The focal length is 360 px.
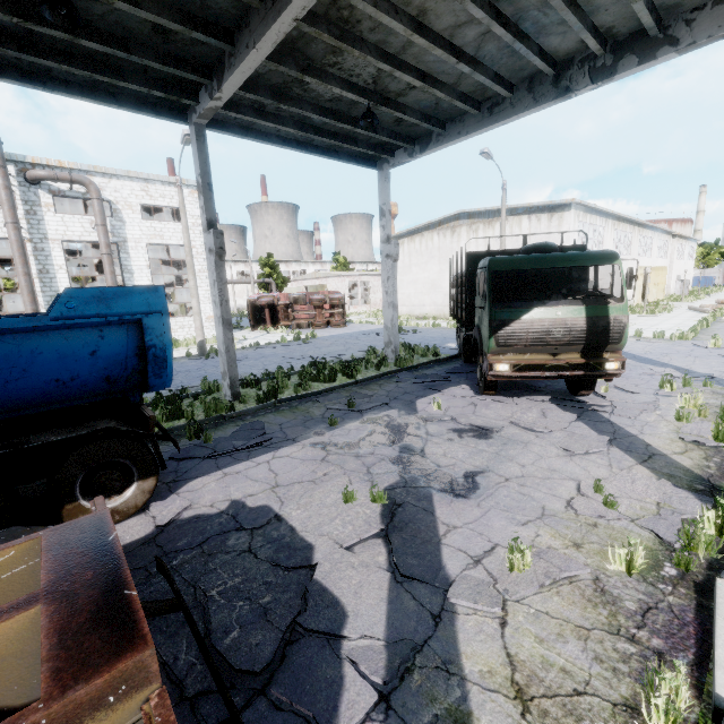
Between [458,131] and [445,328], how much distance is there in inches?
631

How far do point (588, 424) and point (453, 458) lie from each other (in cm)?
345

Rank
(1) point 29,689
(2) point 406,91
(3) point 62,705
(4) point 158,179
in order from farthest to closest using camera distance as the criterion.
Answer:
(4) point 158,179 → (2) point 406,91 → (1) point 29,689 → (3) point 62,705

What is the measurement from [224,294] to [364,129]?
6.67 metres

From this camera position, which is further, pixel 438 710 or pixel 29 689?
pixel 438 710

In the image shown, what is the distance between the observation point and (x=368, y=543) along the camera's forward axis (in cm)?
447

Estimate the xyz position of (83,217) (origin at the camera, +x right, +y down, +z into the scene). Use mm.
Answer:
(-17151, -8871, 22266)

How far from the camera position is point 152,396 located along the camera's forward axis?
11852 millimetres

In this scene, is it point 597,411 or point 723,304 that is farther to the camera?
point 723,304

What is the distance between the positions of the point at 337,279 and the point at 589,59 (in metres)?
38.0

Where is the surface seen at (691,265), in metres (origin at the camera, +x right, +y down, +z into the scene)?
(50.96, -14.95, 55.94)

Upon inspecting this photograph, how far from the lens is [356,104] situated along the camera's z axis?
1024cm

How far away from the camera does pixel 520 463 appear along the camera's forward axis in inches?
246

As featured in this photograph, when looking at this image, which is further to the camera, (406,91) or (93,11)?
(406,91)

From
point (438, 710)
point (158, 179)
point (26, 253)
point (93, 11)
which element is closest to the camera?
point (438, 710)

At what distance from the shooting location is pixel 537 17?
7594 mm

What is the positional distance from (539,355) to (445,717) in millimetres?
7200

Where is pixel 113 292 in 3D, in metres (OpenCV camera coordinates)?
(-3.24, -0.91, 4.72)

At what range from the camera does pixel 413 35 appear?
7461mm

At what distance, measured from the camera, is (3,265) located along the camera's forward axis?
33.1 metres

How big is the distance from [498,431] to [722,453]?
11.9 feet

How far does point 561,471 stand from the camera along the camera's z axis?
5930 millimetres

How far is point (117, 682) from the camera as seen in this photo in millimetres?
1429
